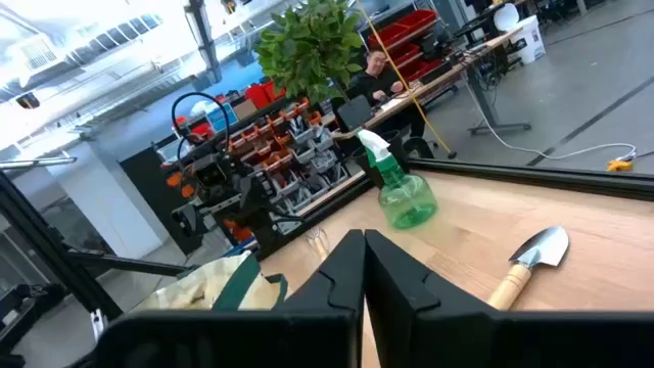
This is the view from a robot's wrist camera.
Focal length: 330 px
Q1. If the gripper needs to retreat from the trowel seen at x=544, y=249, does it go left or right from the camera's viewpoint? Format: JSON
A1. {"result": "left"}

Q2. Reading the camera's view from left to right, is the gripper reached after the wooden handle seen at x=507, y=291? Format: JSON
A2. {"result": "no"}

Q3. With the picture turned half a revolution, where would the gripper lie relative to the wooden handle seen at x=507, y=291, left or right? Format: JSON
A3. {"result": "right"}

